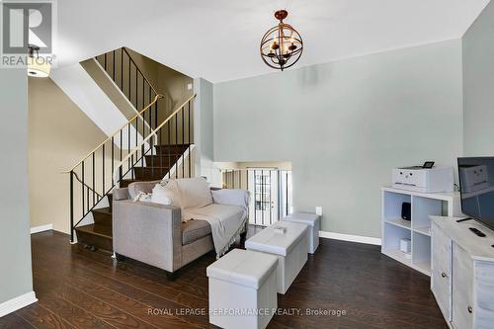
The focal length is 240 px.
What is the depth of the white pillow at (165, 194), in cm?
237.9
